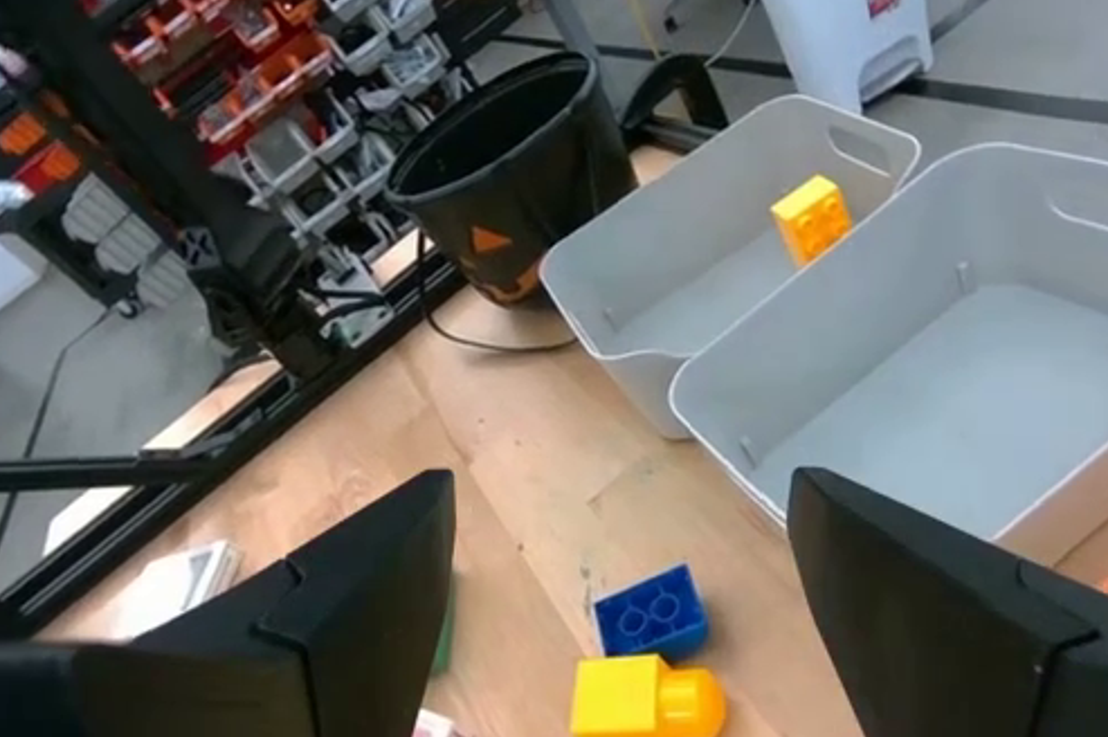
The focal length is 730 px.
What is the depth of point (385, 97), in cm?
213.6
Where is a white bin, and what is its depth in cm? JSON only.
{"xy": [998, 358], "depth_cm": 34.3}
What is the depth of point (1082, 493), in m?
0.245
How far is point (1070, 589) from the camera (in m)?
0.066
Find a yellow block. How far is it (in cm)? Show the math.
Pixel: (648, 708)
Opposite edges: (574, 707), (724, 707)
Size in the image = 724 − 574 = 150 px
True size ≈ 6.0 cm
Distance = focal length × true size / size in the image = 730 × 6.0 / 150 = 29.2 cm
